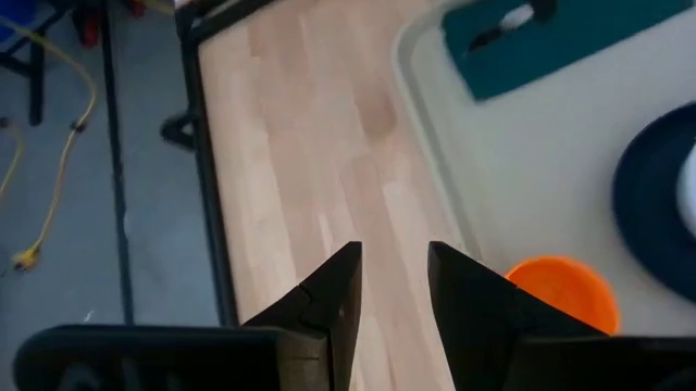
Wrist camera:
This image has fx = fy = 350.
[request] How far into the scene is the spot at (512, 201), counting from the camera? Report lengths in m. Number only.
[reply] 0.38
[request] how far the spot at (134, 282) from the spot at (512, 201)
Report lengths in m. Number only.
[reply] 1.81
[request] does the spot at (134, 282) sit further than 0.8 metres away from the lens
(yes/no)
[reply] yes
